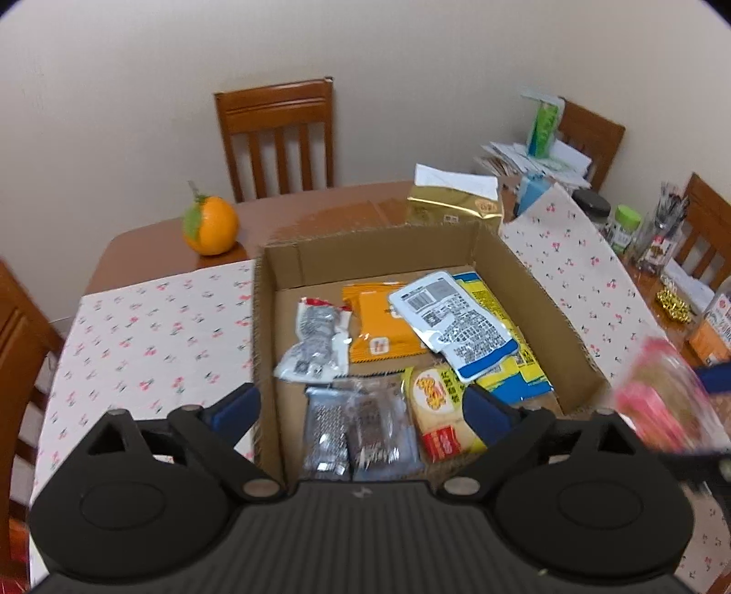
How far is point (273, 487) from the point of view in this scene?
0.197 ft

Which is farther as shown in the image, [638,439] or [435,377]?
[435,377]

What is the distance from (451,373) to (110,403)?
13.12 inches

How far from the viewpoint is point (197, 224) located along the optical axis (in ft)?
1.286

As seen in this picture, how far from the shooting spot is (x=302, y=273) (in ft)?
1.184

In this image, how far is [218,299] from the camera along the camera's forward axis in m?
0.376

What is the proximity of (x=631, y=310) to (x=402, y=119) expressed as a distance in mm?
1054

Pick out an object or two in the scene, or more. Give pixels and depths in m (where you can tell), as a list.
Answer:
- cardboard box (539, 293): 0.281 m
- clear silver snack packet (361, 430)
- desk (146, 334): 0.335 m

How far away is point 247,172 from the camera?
3.467 ft

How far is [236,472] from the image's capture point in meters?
0.064

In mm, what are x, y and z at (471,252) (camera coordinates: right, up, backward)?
(132, 66, -393)

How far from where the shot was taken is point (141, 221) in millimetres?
1087

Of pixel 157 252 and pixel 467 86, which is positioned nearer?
pixel 157 252

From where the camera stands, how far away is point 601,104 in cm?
92.8

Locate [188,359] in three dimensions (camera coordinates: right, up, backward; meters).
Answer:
(-0.178, -0.054, -0.313)

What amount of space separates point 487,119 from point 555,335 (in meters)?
1.261

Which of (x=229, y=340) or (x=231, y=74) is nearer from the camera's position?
(x=229, y=340)

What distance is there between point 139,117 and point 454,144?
3.932ft
